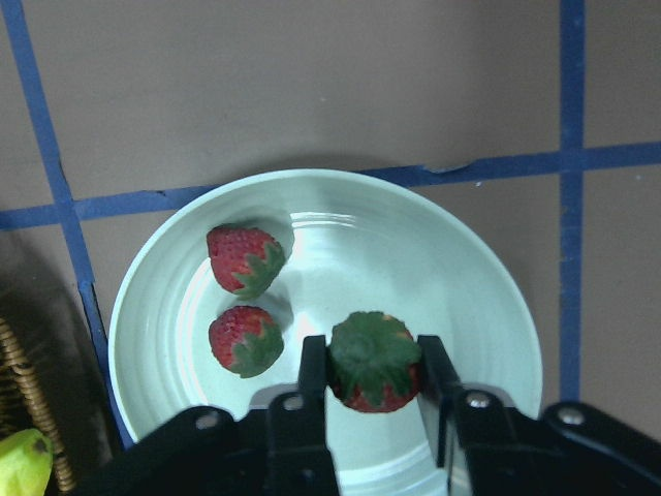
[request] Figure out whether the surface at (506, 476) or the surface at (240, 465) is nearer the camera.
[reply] The surface at (506, 476)
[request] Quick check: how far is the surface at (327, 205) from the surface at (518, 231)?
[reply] 0.088 metres
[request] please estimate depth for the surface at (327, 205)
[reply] 0.211 metres
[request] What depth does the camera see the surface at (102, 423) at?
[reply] 0.267 metres
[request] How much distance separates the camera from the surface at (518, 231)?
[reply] 0.220 metres
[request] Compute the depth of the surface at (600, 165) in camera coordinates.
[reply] 0.209 metres
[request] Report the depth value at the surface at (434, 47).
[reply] 0.202 metres
